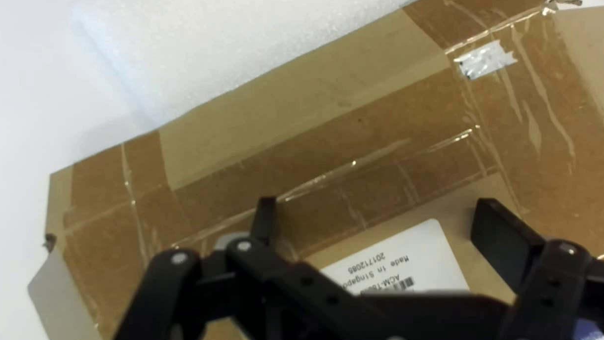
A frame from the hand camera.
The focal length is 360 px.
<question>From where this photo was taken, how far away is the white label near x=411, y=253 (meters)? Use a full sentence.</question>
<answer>The white label near x=411, y=253 has a depth from the camera of 0.156m.</answer>
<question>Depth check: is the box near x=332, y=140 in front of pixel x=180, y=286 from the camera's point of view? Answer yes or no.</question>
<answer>No.</answer>
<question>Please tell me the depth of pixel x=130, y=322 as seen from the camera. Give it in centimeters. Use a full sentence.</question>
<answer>The range from the camera to pixel x=130, y=322 is 8.4cm.</answer>
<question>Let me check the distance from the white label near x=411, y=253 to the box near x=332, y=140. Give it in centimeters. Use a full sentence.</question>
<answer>The Euclidean distance from the white label near x=411, y=253 to the box near x=332, y=140 measures 6.0cm.</answer>
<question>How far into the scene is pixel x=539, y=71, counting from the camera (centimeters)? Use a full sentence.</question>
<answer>From where the picture was taken, pixel x=539, y=71 is about 15.2cm away.</answer>
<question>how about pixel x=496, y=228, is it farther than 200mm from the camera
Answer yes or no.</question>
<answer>No.</answer>
